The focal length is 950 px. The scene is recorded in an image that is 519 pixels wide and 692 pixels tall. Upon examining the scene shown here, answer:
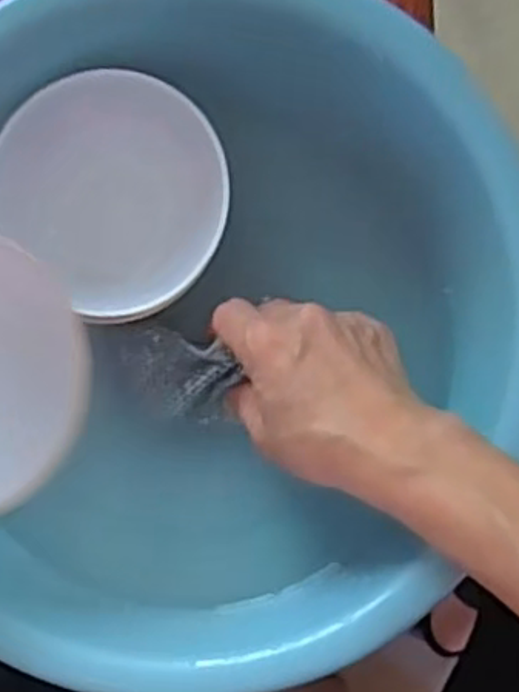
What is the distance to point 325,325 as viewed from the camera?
1.361ft

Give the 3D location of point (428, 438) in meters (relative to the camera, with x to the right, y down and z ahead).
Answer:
(0.066, 0.037, 0.378)

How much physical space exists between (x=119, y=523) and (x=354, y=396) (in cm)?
18.8

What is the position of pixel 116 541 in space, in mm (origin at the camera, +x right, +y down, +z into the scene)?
(-80, 109, 518)

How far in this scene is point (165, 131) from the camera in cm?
48.2

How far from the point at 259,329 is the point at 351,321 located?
4.2 cm

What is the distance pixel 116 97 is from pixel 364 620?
271 mm

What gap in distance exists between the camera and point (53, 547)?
51.0 cm

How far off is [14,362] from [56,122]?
0.130 m

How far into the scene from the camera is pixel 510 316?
16.08 inches

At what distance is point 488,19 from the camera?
0.940 meters

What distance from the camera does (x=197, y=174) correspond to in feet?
1.623

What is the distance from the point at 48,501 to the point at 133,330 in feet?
0.360

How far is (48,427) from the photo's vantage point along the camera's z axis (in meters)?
0.403

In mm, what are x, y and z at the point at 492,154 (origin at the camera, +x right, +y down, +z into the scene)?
(96, -79, 416)

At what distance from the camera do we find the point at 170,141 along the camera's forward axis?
48.5cm

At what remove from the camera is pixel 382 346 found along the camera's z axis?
42.7 centimetres
